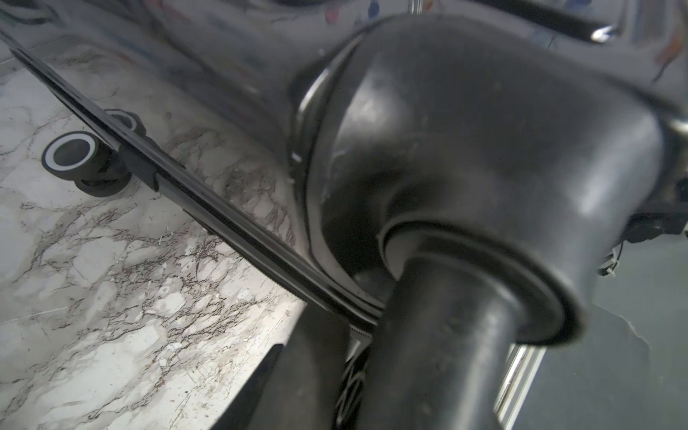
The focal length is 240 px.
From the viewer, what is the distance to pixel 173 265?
296 millimetres

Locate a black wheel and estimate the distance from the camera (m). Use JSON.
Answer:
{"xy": [72, 154], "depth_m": 0.246}

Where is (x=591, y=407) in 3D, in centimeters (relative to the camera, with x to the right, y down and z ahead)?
(40.7, 29.4, 39.7)

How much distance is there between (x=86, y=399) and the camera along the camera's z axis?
24.9 cm

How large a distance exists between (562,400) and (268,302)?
1.600 ft

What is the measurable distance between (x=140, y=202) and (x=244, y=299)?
6.81 inches

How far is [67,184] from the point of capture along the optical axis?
28.9 centimetres

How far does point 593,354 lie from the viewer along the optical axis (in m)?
0.424

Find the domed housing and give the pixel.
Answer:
(484, 148)

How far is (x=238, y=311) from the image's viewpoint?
0.303 meters

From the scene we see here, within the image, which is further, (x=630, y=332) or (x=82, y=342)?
(x=630, y=332)

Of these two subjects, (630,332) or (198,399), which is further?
(630,332)

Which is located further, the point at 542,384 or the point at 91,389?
the point at 542,384

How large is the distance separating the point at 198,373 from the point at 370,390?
1.047ft

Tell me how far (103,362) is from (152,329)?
5.0 cm

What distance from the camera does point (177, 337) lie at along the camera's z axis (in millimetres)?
281

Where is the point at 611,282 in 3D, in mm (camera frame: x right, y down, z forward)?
(527, 119, 476)

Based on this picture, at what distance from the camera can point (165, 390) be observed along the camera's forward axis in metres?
0.267

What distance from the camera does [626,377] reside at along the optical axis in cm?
42.9
